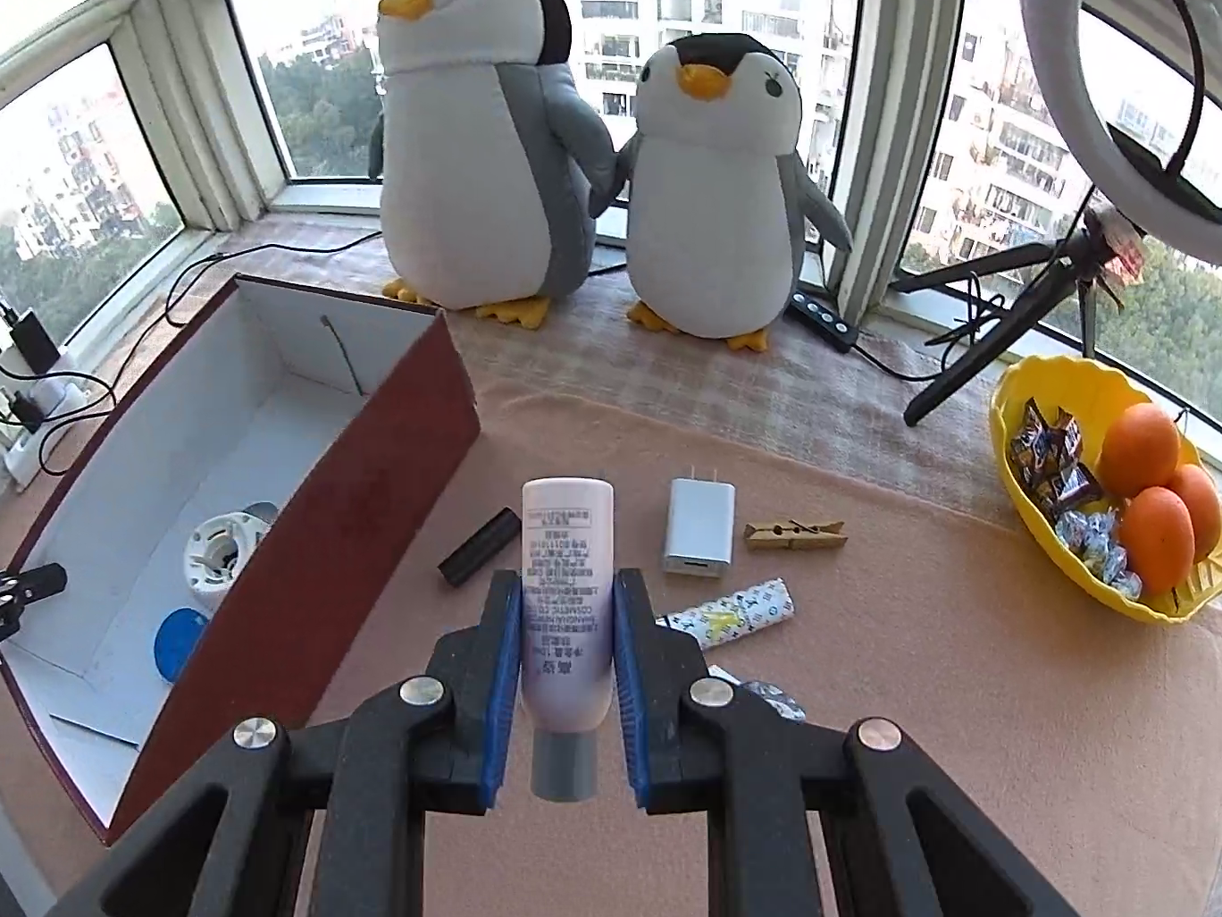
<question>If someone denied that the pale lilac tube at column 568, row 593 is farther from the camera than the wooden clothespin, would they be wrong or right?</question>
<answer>right</answer>
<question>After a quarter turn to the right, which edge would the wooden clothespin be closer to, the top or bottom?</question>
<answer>bottom</answer>
